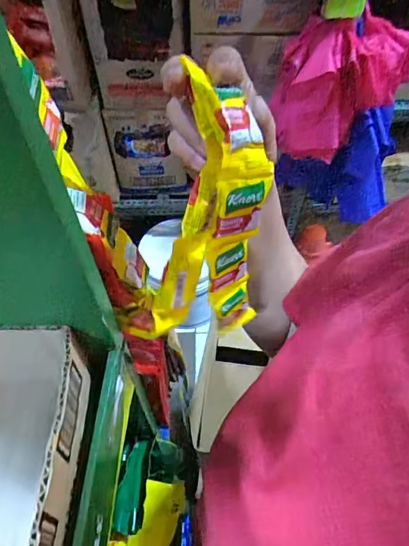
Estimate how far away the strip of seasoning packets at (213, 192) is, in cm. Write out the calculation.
Endpoints: (202, 69), (142, 337)
Real span ~ 18.3 cm
Apparent span = sqrt((202 - 142)**2 + (337 - 69)**2) = 275 px
Focal length ~ 420 px
Distance = focal length * real span / apparent span = 420 * 18.3 / 275 = 27.9 cm
